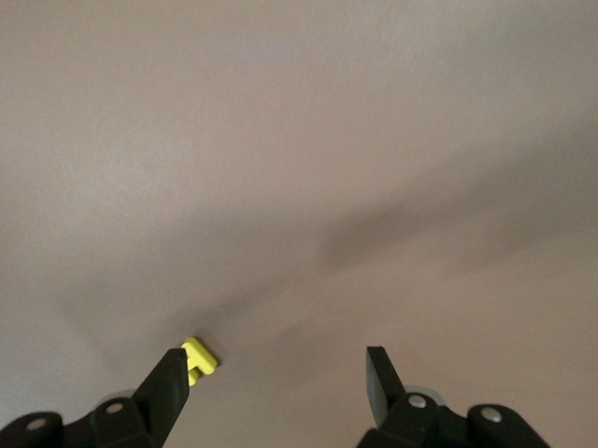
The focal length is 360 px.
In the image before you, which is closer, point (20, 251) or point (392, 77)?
point (392, 77)

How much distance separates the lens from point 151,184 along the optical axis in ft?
0.794

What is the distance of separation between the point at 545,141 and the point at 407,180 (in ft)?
0.261

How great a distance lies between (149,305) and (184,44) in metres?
0.183

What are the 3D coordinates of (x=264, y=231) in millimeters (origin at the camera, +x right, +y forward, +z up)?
(-24, 242, -4)

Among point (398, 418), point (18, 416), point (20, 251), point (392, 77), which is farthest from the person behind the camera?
point (18, 416)

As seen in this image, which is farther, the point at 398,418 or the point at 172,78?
the point at 172,78

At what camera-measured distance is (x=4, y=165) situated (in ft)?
0.822

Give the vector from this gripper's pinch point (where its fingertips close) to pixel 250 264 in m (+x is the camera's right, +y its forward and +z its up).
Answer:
(-0.024, 0.087, 0.033)

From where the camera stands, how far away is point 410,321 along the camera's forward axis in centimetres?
24.9

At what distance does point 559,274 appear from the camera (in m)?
0.228

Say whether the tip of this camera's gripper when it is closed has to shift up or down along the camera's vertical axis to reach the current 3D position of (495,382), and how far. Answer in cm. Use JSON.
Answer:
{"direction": "down", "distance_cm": 5.2}

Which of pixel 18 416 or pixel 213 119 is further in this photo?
pixel 18 416

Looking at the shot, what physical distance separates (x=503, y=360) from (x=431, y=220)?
4.55 inches

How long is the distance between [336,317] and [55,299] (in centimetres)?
21.7

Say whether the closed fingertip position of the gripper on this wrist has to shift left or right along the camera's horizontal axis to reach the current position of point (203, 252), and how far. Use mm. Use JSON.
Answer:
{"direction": "left", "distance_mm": 57}

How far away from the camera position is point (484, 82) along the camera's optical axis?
202 millimetres

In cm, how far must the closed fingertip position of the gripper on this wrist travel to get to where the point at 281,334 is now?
10.2

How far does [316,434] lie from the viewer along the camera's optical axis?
0.940 ft

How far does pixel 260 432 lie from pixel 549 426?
21.7 cm

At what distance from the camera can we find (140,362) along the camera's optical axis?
28.6cm

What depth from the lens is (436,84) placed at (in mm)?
205

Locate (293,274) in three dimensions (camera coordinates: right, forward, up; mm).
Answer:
(-5, 249, -34)

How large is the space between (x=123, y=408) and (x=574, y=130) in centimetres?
25.4

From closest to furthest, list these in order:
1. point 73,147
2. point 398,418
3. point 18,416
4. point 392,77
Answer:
point 398,418 < point 392,77 < point 73,147 < point 18,416

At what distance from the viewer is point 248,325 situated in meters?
0.265

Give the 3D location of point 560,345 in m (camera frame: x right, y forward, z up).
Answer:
(0.175, 0.241, -0.081)
